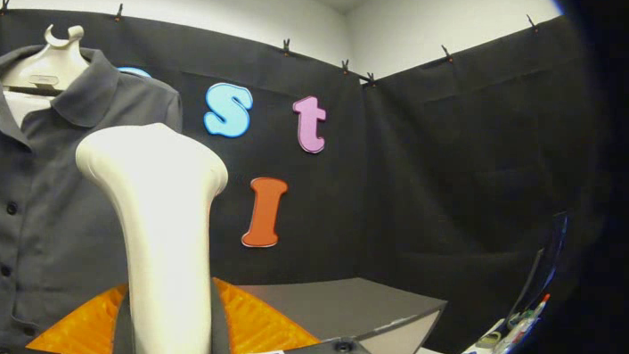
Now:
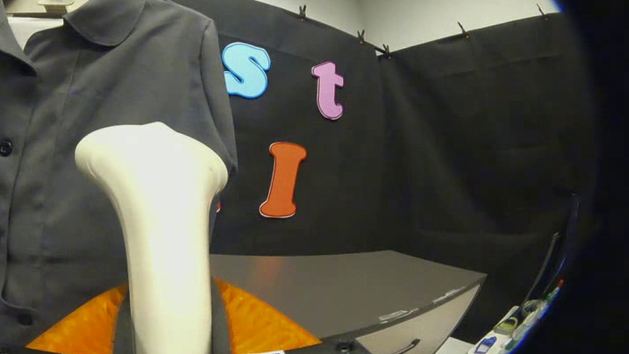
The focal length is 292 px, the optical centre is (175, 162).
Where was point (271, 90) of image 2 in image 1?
[253, 128]
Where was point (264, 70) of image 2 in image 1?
[246, 109]
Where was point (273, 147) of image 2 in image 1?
[254, 183]
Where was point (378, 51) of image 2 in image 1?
[362, 79]
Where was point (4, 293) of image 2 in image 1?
[14, 312]
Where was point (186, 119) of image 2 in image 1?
hidden
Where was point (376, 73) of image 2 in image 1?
[359, 103]
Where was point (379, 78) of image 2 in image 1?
[363, 108]
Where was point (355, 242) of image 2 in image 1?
[338, 267]
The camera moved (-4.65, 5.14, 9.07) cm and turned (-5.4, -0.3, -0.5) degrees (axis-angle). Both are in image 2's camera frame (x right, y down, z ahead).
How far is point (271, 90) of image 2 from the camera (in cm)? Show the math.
Match in image 1: (253, 128)
Lens distortion: too large to triangulate
Depth by eye ≈ 107.0 cm
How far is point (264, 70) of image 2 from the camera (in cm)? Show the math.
Match in image 1: (246, 109)
Lens distortion: too large to triangulate
Depth by eye ≈ 107.5 cm
